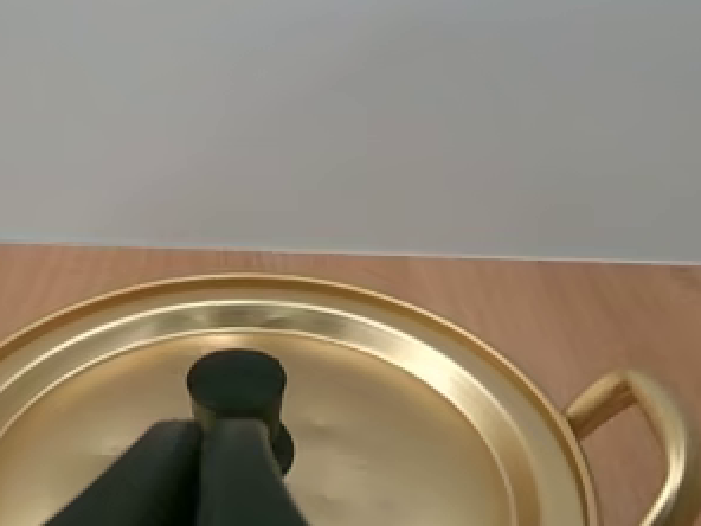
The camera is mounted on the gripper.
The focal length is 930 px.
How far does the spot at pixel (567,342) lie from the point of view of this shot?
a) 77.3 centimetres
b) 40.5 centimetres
b) 40.5 centimetres
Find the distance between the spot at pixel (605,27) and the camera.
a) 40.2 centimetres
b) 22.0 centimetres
a) 40.2 centimetres
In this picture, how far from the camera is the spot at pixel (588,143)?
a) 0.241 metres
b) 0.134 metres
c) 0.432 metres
c) 0.432 metres
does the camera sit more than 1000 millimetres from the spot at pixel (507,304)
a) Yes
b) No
b) No
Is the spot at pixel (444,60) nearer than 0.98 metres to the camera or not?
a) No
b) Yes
b) Yes
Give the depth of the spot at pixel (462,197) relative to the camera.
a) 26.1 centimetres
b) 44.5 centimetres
b) 44.5 centimetres
